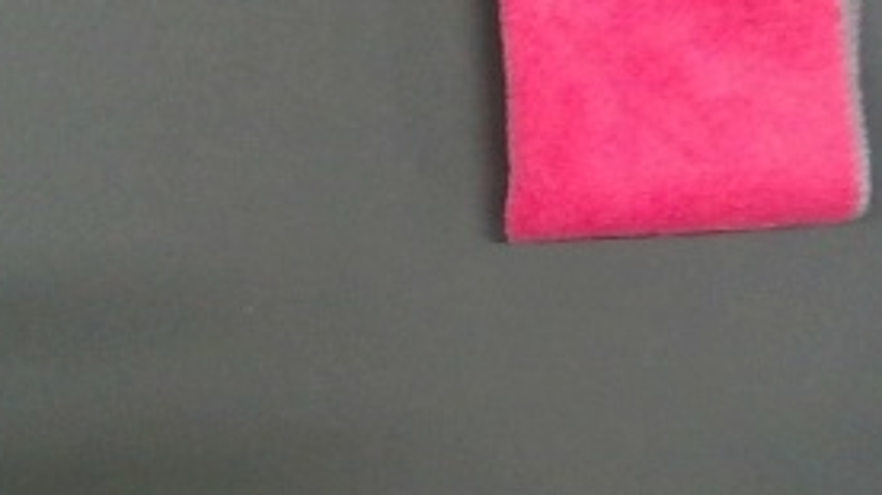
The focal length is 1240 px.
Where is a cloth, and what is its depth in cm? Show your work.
Pixel: (685, 62)
Edge pixels: (503, 58), (857, 43)
Apparent span = √((857 - 503)² + (58 - 43)²) = 354 px
Actual span ≈ 11.8 cm
Depth = focal length · actual span / apparent span = 1240 · 11.8 / 354 = 41.3 cm
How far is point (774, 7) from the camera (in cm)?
40.6
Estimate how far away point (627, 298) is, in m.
0.439
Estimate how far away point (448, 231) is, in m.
0.434
